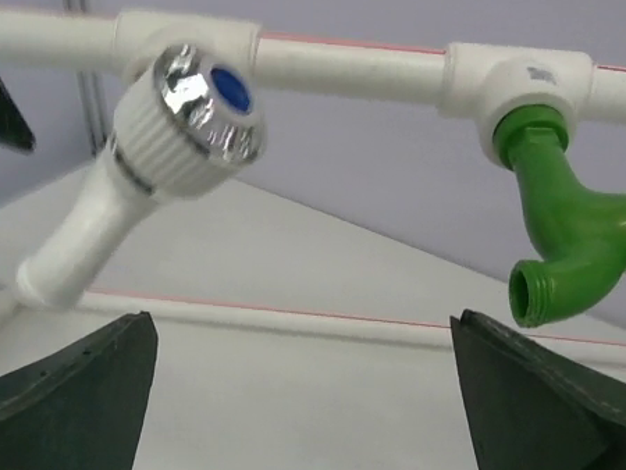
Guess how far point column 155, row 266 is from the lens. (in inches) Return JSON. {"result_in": 27.8}
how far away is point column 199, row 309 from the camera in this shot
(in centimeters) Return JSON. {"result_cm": 60.9}
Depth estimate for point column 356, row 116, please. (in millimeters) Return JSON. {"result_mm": 741}
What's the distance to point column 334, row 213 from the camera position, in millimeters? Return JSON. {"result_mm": 839}
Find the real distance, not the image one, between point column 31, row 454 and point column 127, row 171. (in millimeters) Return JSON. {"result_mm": 92}
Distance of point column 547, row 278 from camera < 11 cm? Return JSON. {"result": false}
